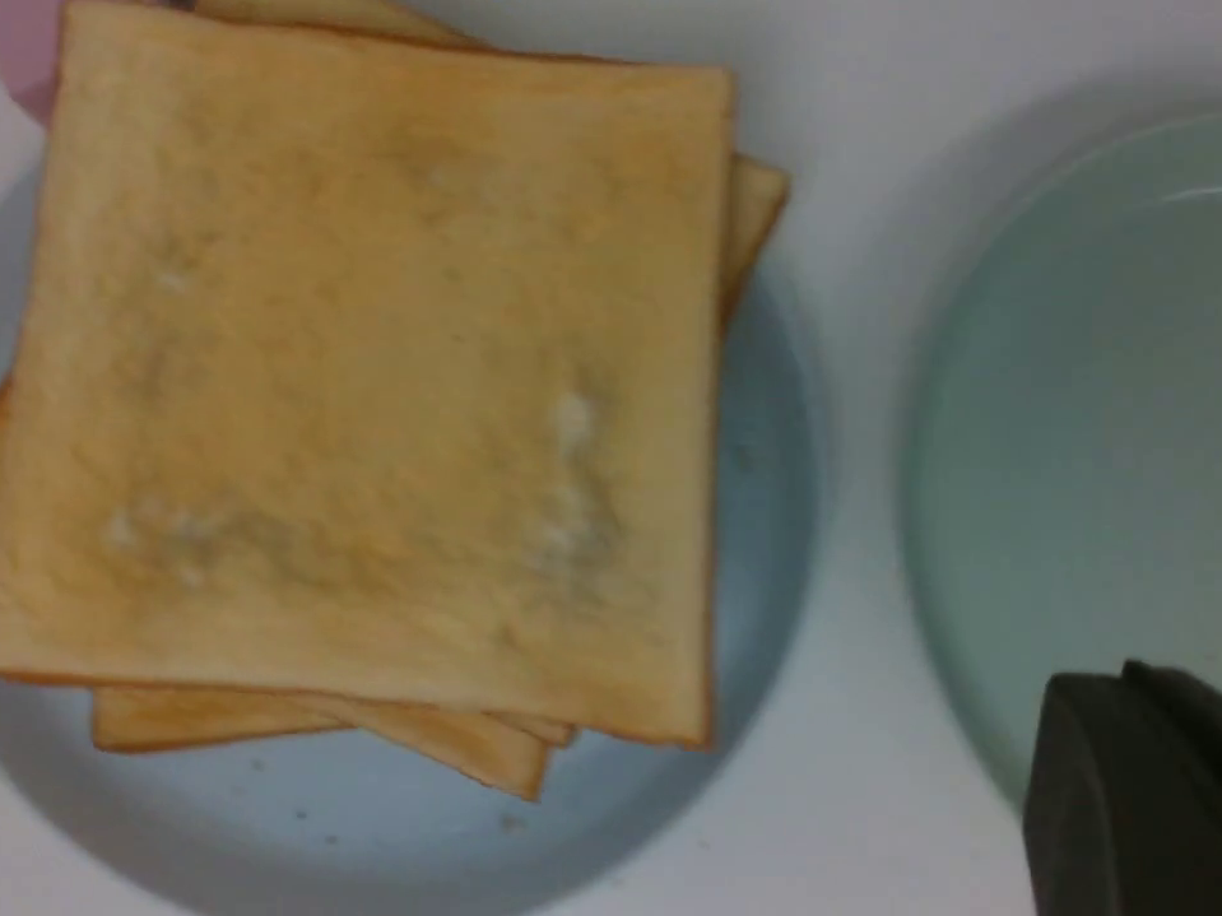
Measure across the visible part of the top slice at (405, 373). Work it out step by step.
True size: about 12.7 cm
Edges: (20, 335), (713, 405)
Apparent size = sqrt((713 - 20)^2 + (405 - 335)^2) = 697 px
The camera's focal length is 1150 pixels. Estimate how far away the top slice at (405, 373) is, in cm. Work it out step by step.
Depth = focal length * true size / apparent size = 1150 * 12.7 / 697 = 21.0 cm
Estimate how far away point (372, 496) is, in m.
0.211
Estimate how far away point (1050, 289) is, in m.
0.278
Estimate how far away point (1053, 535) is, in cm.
26.8
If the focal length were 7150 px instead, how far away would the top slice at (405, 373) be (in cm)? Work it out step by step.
Depth = focal length * true size / apparent size = 7150 * 12.7 / 697 = 130.3 cm
